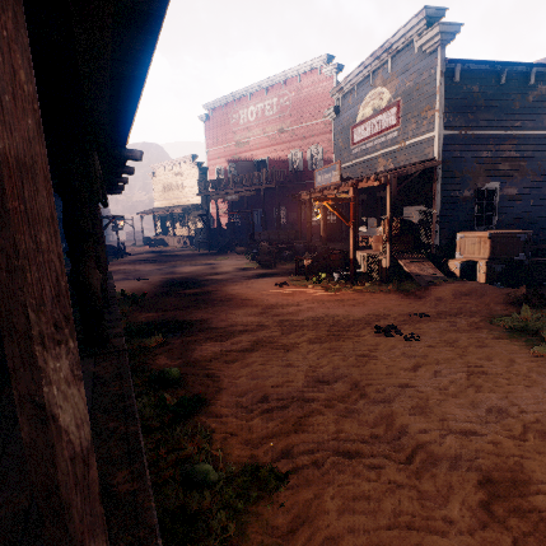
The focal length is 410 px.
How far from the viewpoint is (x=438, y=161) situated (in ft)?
45.3

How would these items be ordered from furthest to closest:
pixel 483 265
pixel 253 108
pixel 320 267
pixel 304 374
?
pixel 253 108 → pixel 320 267 → pixel 483 265 → pixel 304 374

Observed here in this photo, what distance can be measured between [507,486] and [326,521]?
1730mm

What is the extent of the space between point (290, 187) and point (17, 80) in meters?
30.5

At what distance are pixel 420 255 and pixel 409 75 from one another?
673 centimetres

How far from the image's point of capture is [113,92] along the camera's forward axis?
3.93 m

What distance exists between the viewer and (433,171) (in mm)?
14199

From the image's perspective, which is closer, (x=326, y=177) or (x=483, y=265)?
(x=483, y=265)

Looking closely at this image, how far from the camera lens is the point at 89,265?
17.0 feet

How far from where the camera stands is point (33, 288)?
1.22 meters

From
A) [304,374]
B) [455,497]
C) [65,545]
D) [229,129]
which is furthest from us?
[229,129]

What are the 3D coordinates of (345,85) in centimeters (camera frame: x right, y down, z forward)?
(362, -911, 2078)

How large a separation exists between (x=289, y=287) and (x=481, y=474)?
1127 cm

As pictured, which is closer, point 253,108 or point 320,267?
point 320,267

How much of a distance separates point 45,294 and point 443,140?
14917 millimetres

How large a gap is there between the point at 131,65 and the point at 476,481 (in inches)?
181

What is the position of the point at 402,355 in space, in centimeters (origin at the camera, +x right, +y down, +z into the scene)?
(233, 149, 708)

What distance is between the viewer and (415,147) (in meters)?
15.2

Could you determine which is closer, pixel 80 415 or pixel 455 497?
pixel 80 415

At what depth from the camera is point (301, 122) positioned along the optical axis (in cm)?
3088

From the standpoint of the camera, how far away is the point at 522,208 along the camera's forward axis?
1490 centimetres

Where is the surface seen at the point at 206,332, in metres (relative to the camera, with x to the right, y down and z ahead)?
(-1.50, 1.40, 9.29)

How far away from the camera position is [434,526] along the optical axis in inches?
122
